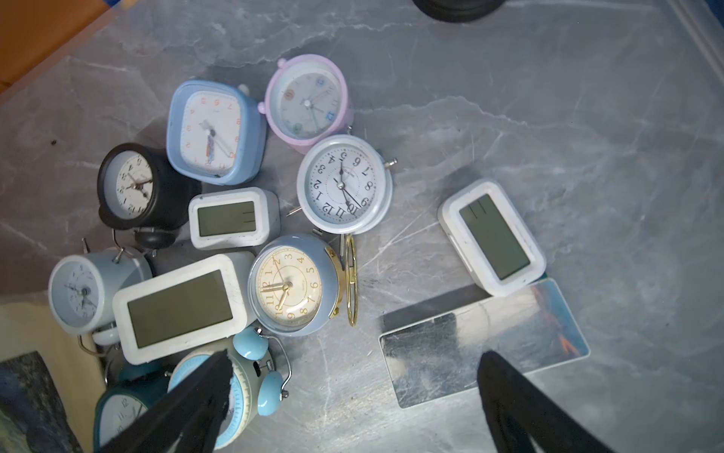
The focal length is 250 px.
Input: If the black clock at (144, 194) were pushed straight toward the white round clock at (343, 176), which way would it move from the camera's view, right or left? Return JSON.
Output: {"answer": "right"}
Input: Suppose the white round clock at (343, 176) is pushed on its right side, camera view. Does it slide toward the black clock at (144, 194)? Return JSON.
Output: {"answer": "yes"}
